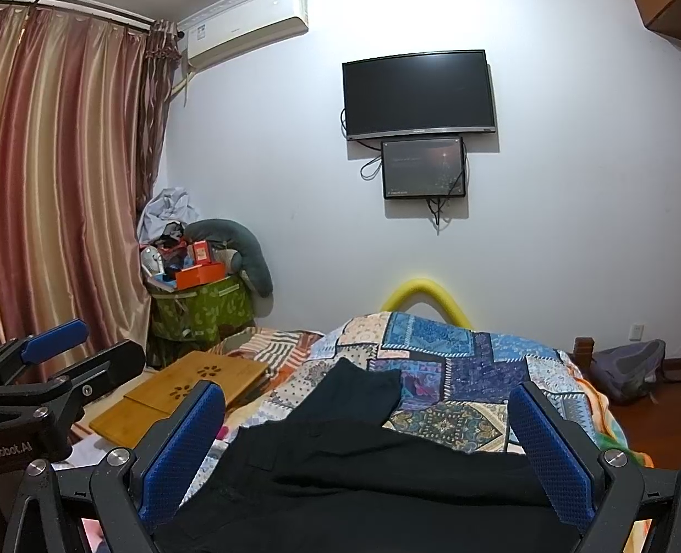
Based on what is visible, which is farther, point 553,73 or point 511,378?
point 553,73

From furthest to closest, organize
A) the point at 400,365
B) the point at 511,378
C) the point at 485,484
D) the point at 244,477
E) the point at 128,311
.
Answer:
1. the point at 128,311
2. the point at 400,365
3. the point at 511,378
4. the point at 244,477
5. the point at 485,484

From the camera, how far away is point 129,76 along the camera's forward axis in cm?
159.9

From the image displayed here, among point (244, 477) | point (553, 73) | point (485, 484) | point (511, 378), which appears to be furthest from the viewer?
point (553, 73)

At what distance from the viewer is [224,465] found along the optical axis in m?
0.513

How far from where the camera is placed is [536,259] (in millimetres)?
1466

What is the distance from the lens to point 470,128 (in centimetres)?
138.6

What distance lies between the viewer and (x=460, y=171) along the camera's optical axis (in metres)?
1.447

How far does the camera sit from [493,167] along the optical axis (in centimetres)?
144.9

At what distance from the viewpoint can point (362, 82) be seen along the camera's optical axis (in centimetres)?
150.7

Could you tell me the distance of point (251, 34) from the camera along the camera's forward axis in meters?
1.581

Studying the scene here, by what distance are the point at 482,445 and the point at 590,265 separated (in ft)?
4.537

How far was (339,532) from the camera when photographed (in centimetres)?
30.2

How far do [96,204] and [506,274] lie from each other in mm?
2201

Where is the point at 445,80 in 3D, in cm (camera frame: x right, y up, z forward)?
(47.9, 94.3, 137.0)

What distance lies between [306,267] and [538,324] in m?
1.296

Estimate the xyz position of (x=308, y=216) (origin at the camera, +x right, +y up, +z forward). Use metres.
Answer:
(-0.177, 0.328, 1.826)

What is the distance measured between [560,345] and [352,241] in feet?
4.127

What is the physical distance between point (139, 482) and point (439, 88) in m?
1.710

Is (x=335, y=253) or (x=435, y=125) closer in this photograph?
(x=435, y=125)

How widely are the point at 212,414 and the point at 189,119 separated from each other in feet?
7.851

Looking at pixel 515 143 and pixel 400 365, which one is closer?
pixel 400 365

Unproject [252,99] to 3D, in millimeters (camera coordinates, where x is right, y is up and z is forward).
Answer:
(-538, 1059, 1795)
